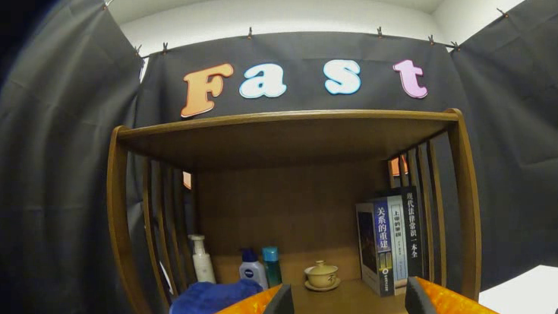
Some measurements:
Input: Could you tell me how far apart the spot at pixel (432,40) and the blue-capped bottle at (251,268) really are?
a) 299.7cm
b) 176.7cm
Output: b
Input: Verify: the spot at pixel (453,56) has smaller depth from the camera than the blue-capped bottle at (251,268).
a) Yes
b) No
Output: b
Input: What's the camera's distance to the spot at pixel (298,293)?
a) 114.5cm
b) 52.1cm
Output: b
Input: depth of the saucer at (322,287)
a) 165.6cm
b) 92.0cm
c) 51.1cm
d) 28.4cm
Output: c
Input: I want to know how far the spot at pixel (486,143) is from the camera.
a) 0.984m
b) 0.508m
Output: a
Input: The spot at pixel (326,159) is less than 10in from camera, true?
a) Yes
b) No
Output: b
